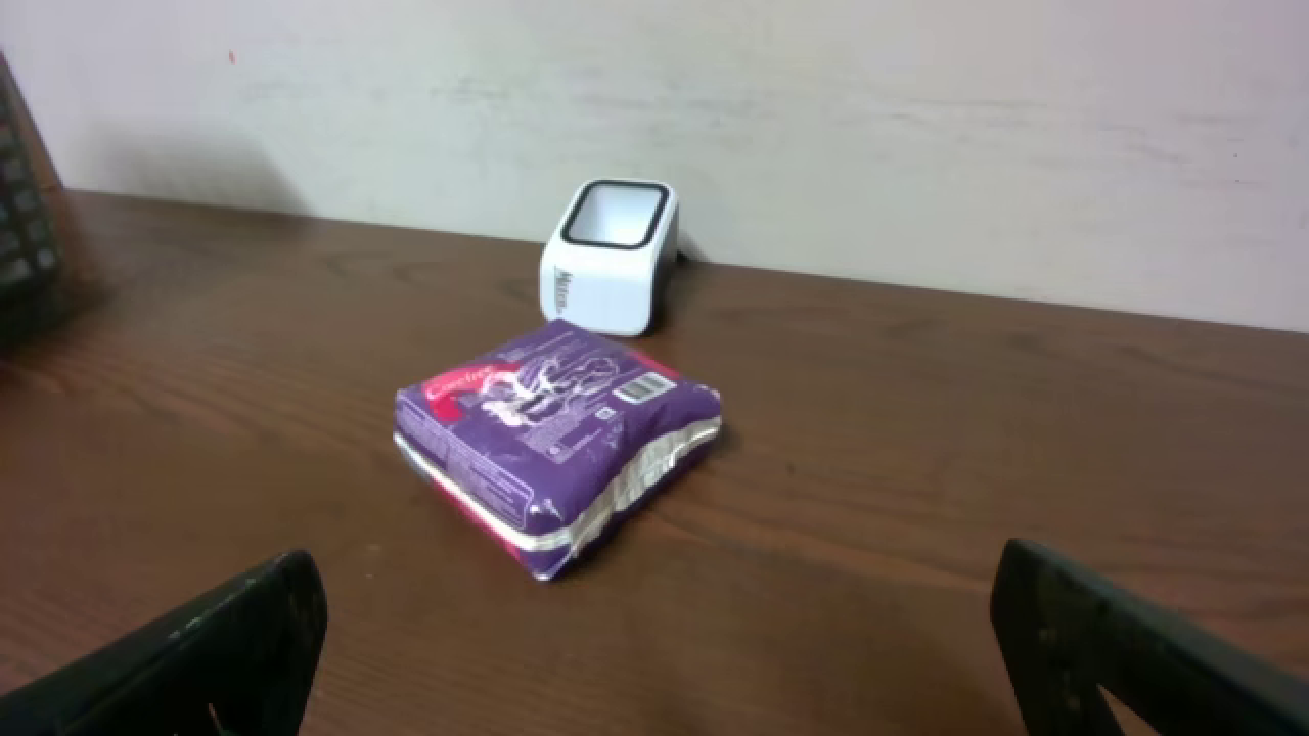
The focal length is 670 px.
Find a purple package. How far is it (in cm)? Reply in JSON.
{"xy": [553, 430], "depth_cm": 30.7}
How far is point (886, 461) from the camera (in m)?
0.377
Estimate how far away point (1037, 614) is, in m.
0.086
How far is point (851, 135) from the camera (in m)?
0.530
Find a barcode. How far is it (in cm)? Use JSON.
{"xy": [647, 385], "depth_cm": 33.9}
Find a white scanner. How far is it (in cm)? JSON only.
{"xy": [610, 248], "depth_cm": 48.4}
